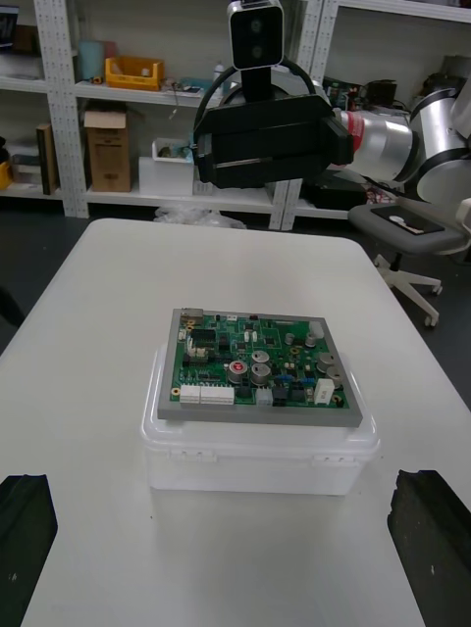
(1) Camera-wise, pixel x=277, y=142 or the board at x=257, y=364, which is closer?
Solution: pixel x=277, y=142
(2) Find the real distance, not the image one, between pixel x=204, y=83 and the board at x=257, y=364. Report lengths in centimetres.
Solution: 253.8 cm
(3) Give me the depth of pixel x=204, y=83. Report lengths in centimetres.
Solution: 242.6 cm
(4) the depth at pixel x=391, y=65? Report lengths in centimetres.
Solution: 253.8 cm
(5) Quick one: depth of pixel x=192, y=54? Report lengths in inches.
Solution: 92.9 in
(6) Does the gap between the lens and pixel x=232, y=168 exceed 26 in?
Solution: no
